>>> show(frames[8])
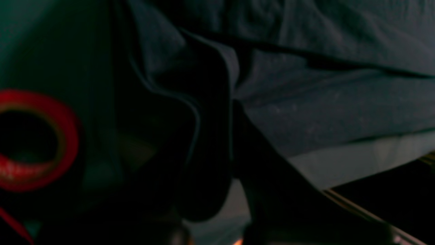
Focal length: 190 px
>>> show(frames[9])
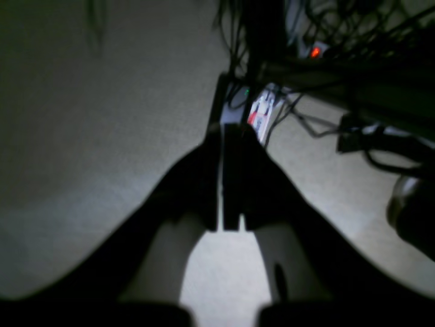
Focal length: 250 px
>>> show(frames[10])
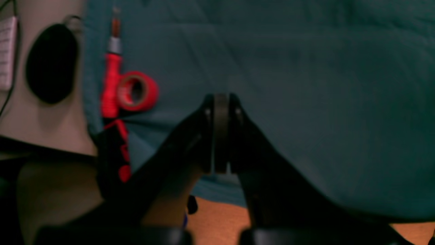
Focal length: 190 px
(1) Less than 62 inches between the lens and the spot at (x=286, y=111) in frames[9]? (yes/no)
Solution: yes
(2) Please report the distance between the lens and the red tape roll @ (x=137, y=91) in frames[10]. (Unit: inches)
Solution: The camera sees the red tape roll @ (x=137, y=91) in frames[10] at a depth of 9.1 inches.
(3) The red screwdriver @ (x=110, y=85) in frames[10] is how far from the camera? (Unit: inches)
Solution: The red screwdriver @ (x=110, y=85) in frames[10] sits 9.0 inches from the camera.
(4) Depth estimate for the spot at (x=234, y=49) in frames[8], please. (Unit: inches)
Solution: Along the camera's viewing axis, the spot at (x=234, y=49) in frames[8] is 4.9 inches out.
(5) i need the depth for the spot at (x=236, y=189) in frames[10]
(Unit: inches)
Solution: The camera sees the spot at (x=236, y=189) in frames[10] at a depth of 7.8 inches.
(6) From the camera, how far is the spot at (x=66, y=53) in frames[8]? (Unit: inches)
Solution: Looking through the camera, the spot at (x=66, y=53) in frames[8] is about 3.5 inches away.
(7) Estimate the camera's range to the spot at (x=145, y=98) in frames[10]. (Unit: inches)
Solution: The spot at (x=145, y=98) in frames[10] sits 8.4 inches from the camera.
